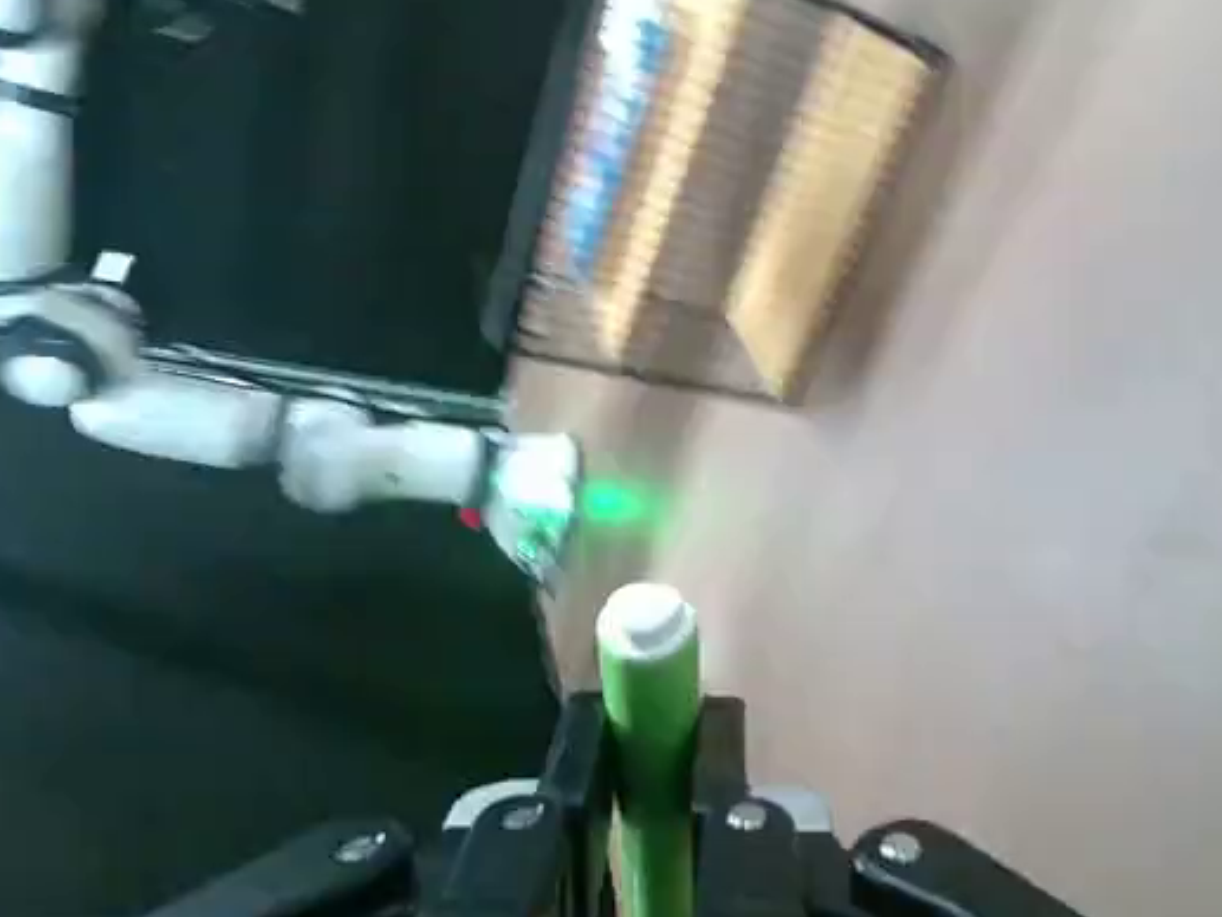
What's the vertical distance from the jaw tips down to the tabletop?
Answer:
The fingertips are 285 mm off the tabletop.
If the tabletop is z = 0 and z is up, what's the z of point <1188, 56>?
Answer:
Point <1188, 56> is 0 mm above the tabletop.
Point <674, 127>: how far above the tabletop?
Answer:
Measured up from the tabletop, point <674, 127> is at 161 mm.
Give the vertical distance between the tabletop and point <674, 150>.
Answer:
Measured up from the tabletop, point <674, 150> is at 159 mm.
